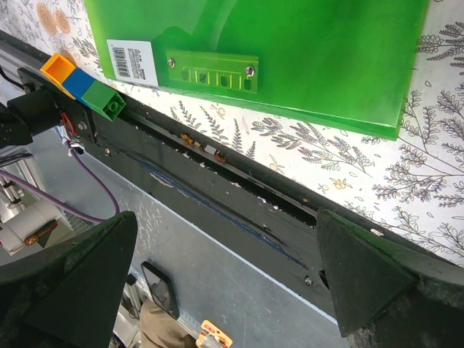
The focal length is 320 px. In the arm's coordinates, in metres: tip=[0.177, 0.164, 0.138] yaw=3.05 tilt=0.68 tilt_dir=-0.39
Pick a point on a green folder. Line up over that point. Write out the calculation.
Green folder: at (305, 58)
Spot straight below the gripper: (334, 111)
Error right in the picture: about -0.030 m
Error up in the picture: about 0.030 m
Picture right, in the arm's axes = (cos(yaw), sin(yaw)) = (cos(3.05), sin(3.05)) = (-0.996, 0.091)
Picture up, in the arm's axes = (-sin(yaw), cos(yaw)) = (-0.091, -0.996)
Move = error right * picture right + error up * picture up = -0.030 * (-0.996, 0.091) + 0.030 * (-0.091, -0.996) = (0.027, -0.033) m
Target = tip + move = (0.177, 0.164) + (0.027, -0.033) = (0.204, 0.131) m
Distance to move = sqrt(0.027^2 + (-0.033)^2) = 0.043 m
Lined up to begin with (within 0.02 m)? 0.043 >= 0.02, so no
